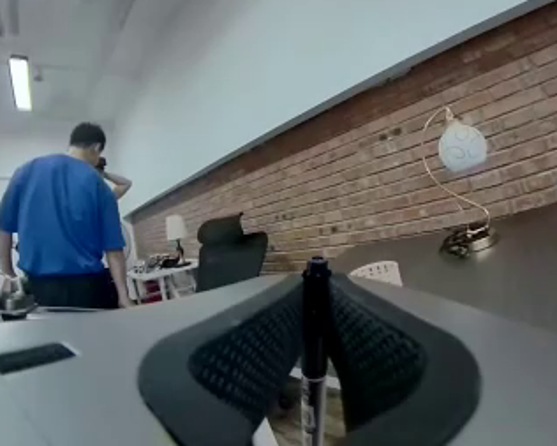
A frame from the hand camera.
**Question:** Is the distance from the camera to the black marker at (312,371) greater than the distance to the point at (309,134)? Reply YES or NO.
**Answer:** NO.

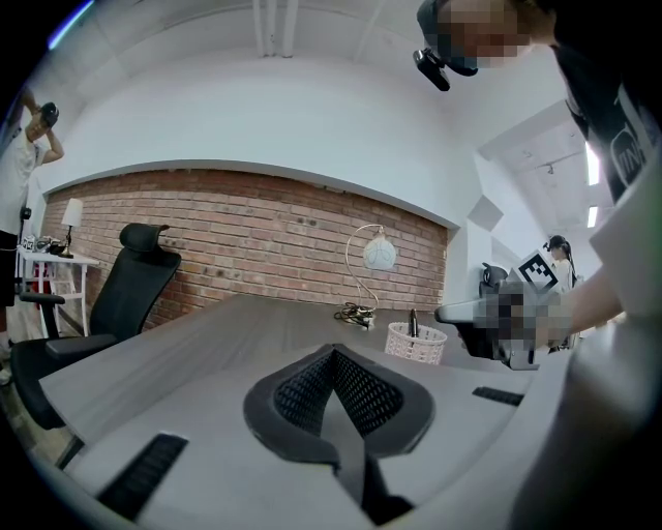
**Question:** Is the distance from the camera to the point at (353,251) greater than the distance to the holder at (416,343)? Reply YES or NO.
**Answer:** YES.

